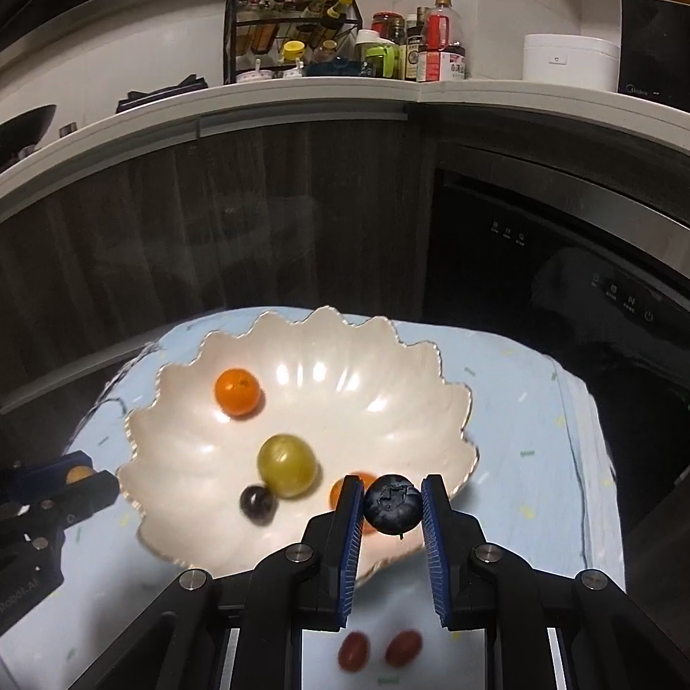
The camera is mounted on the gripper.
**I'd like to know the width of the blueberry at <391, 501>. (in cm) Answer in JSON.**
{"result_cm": 2.1}

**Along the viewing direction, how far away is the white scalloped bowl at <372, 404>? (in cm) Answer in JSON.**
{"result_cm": 33.7}

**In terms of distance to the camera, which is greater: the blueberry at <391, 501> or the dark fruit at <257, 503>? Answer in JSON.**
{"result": "dark fruit"}

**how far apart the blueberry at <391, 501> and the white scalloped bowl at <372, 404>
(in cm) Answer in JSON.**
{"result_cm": 22.4}

